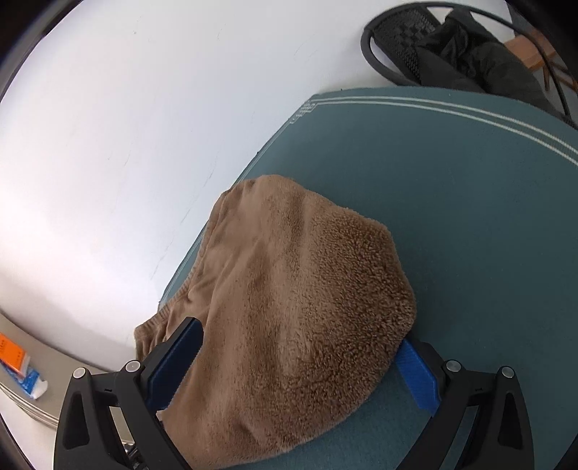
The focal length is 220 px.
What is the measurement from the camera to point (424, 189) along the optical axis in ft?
0.383

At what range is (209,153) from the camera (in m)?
0.439

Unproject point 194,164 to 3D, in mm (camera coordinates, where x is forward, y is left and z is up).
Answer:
(443, 219, 190)

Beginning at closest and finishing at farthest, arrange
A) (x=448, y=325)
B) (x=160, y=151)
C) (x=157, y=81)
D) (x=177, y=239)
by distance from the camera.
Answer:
1. (x=448, y=325)
2. (x=157, y=81)
3. (x=160, y=151)
4. (x=177, y=239)

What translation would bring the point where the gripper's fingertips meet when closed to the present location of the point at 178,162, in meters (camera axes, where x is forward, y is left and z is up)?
(0.297, 0.255, 0.229)

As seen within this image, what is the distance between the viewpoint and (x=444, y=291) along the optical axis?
85mm

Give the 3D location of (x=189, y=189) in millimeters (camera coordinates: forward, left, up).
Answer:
(477, 241, 140)

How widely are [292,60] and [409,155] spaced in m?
0.392

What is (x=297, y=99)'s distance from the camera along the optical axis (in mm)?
411

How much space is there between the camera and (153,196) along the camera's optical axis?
0.454m

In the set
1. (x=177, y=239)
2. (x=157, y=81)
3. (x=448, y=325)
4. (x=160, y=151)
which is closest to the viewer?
(x=448, y=325)

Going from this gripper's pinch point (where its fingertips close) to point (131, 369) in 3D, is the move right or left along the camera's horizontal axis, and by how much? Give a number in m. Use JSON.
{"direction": "left", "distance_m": 0.058}

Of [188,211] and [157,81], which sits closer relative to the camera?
[157,81]

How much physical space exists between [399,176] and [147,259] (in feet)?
2.141

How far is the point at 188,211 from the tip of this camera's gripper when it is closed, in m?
0.480

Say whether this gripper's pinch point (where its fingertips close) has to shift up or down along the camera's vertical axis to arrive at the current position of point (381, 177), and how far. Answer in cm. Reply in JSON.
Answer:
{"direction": "up", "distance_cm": 8.9}

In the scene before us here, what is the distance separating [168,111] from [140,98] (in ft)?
0.256

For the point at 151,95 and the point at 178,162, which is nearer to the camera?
the point at 151,95

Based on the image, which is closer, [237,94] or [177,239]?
[237,94]

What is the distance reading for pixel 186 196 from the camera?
1.588ft

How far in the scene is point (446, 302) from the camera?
3.24 inches

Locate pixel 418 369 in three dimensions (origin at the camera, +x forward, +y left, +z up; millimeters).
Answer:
(62, -46, -44)

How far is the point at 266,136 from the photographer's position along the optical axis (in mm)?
453

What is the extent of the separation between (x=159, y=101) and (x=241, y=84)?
0.176 m

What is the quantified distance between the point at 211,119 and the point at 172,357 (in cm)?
46.4

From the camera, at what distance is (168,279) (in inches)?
24.22
